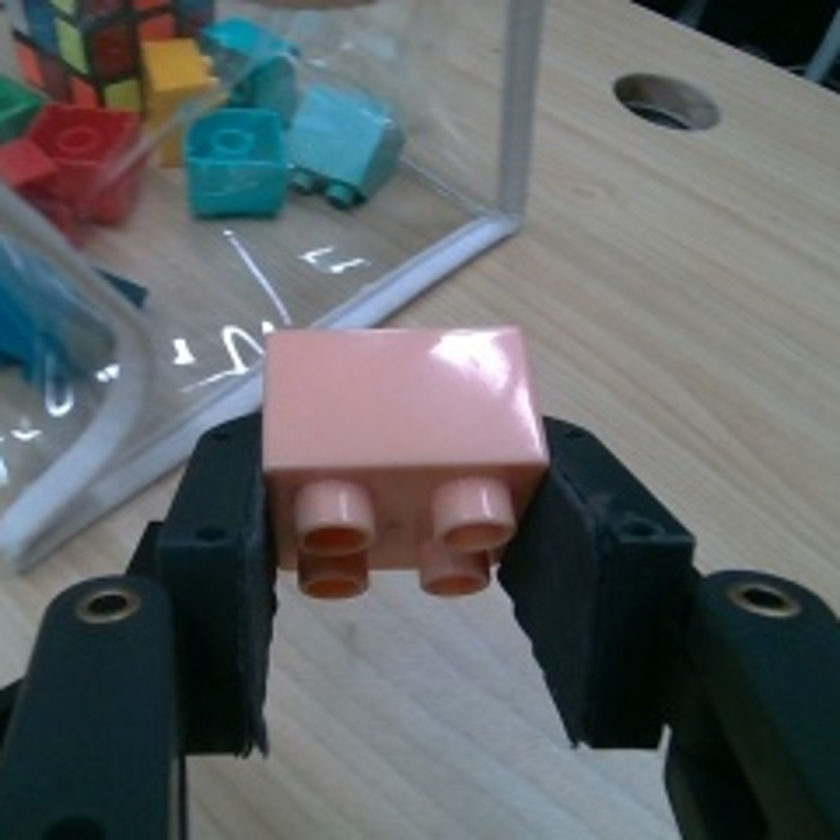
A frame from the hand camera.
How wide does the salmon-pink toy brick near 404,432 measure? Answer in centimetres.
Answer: 3.1 centimetres
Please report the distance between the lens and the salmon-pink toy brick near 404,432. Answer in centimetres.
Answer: 8.6 centimetres
